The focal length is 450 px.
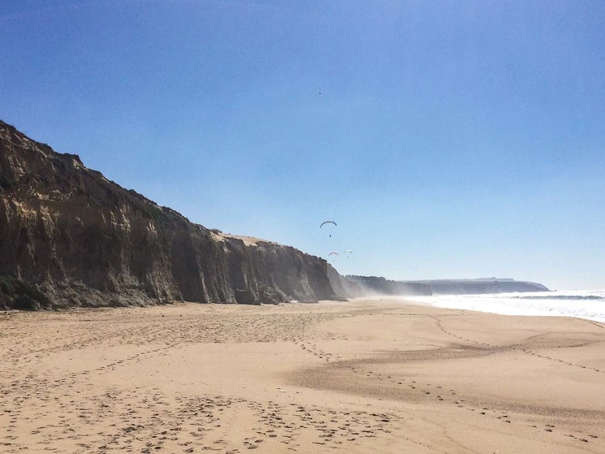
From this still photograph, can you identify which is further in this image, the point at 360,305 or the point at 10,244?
the point at 360,305

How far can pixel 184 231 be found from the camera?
42.1m

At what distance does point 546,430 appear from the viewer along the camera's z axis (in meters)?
6.50

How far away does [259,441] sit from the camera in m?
5.52

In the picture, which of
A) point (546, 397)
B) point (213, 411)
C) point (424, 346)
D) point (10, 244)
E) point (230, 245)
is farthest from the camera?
point (230, 245)

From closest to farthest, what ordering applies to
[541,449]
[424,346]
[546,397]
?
[541,449] → [546,397] → [424,346]

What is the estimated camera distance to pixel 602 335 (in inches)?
707

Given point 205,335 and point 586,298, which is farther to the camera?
point 586,298

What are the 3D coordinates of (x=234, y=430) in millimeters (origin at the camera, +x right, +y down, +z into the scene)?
(-895, 2667, 5966)

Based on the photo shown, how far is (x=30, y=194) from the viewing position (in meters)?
24.4

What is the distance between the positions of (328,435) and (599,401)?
5.62 meters

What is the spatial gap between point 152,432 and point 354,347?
9.87m

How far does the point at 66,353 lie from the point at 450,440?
33.8 ft

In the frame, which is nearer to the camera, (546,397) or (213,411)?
(213,411)

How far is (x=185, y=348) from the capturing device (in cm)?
1367

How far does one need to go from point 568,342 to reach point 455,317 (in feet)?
39.2

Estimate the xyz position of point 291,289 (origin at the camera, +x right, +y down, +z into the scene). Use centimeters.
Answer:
(-160, 952, 6876)

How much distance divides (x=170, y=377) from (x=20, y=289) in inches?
643

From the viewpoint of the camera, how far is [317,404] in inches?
298

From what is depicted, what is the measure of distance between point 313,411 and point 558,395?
16.3ft

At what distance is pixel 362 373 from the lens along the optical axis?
10.7 m

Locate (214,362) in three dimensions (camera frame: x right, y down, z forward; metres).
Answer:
(-2.24, 3.47, 11.59)

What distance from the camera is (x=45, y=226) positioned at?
24.5m
